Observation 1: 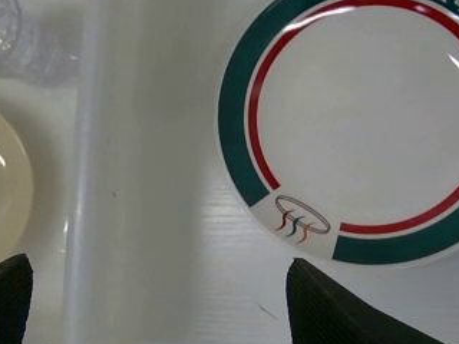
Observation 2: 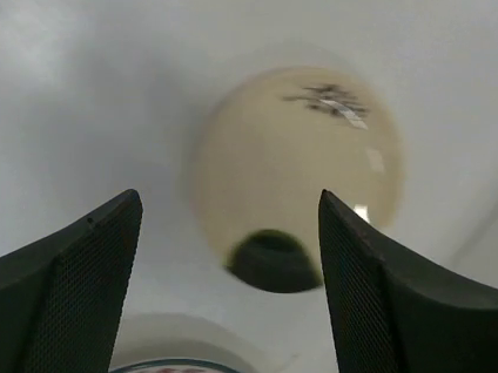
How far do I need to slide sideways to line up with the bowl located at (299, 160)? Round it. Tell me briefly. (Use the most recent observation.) Looks like 4 centimeters to the right.
